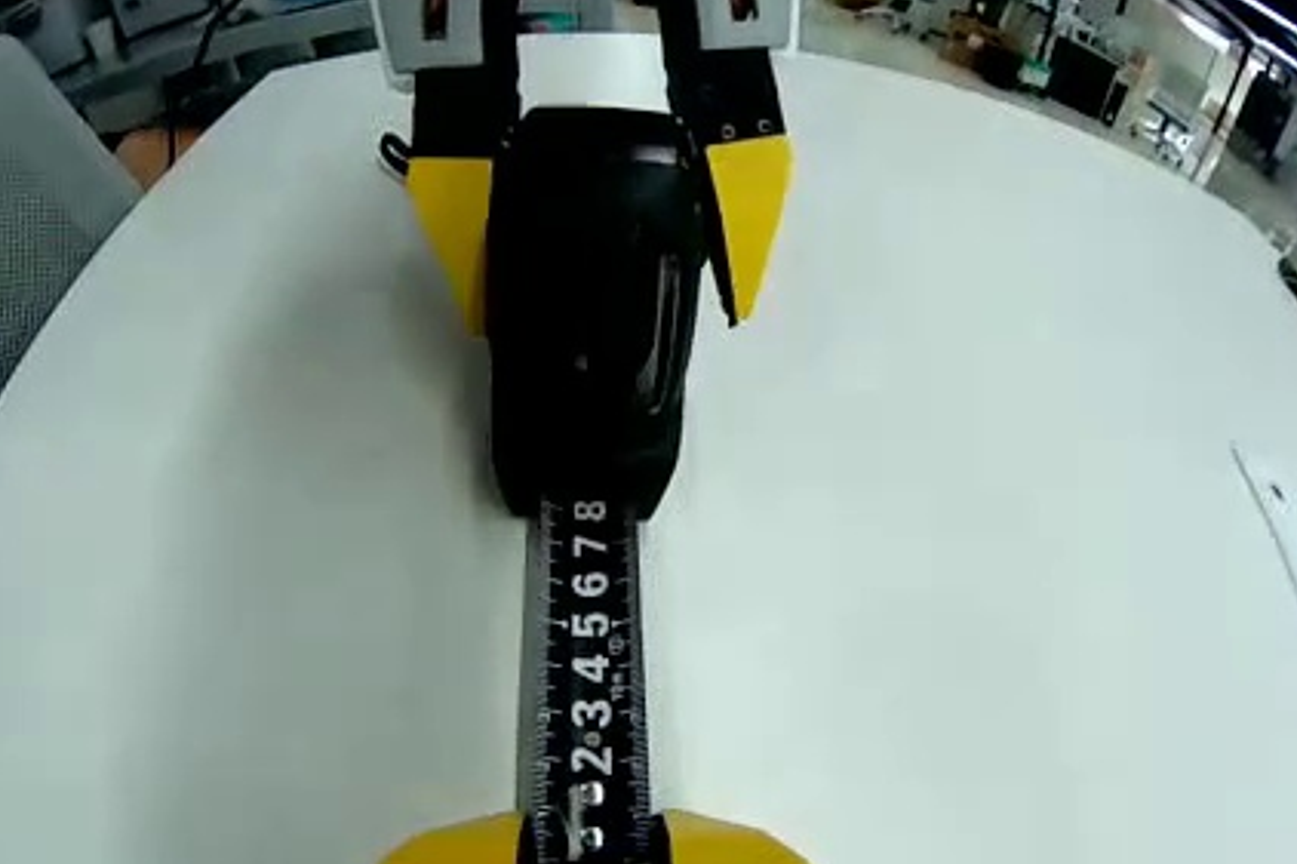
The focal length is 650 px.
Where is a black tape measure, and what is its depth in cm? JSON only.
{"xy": [591, 702], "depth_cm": 12.8}
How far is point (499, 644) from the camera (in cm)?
14.8
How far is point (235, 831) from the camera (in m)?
0.118
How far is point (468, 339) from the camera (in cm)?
20.6
